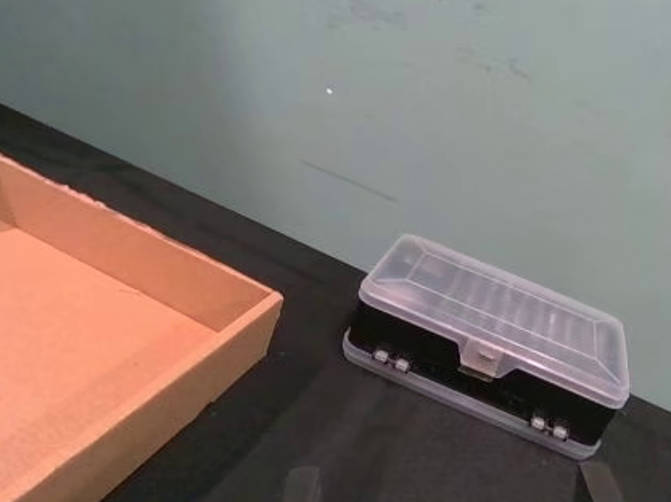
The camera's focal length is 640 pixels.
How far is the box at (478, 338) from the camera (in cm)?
34.0
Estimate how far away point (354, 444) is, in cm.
31.0
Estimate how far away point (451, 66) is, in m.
0.65
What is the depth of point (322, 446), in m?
0.30
